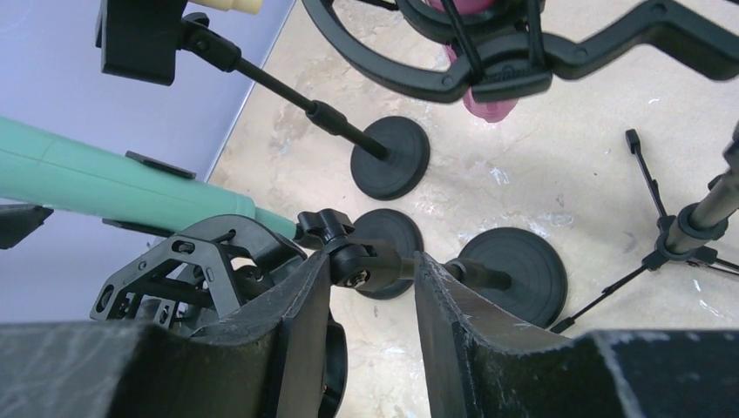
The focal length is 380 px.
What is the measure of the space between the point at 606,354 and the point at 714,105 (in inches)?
16.01

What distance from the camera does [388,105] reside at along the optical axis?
50.8 cm

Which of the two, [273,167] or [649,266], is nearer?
[649,266]

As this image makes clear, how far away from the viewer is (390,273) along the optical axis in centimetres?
17.7

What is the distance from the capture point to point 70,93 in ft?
1.82

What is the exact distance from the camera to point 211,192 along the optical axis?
0.700 feet

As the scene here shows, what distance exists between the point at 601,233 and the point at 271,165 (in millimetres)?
471

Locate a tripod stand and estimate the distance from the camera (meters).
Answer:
[710, 209], 0.164 meters

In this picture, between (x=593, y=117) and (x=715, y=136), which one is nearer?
(x=715, y=136)

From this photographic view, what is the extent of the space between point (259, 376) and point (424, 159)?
41.4 centimetres

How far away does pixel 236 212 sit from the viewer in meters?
0.22

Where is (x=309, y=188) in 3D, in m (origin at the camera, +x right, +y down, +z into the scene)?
(-0.098, -0.038, 0.554)

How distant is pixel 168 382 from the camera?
0.04 meters

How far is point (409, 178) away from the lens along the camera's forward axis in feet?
1.48

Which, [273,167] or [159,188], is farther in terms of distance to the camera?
[273,167]

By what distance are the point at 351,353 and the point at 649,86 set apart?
420mm

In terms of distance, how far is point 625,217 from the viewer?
0.34 meters

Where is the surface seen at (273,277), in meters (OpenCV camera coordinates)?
(-0.044, 0.027, 0.159)
